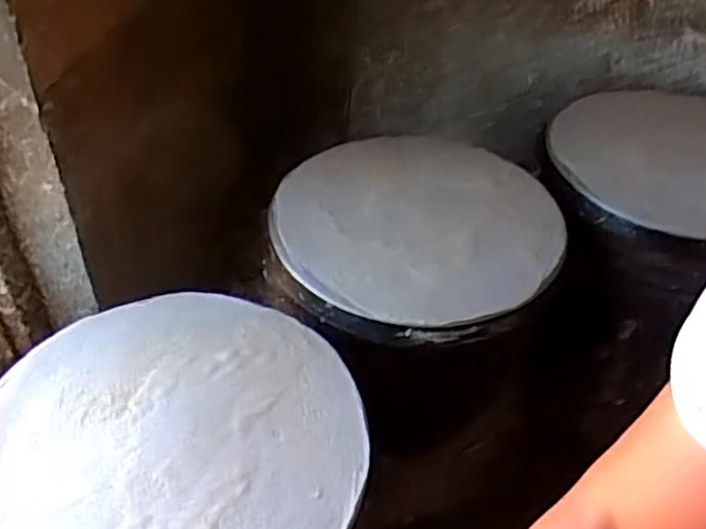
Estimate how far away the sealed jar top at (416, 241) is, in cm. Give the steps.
Opposite edges: (268, 239), (566, 239)
True span ≈ 37.4 cm
Span in the image = 566 − 268 = 298 px
Focal length ≈ 700 px
Depth = focal length × true span ÷ span in the image = 700 × 37.4 ÷ 298 = 87.9 cm
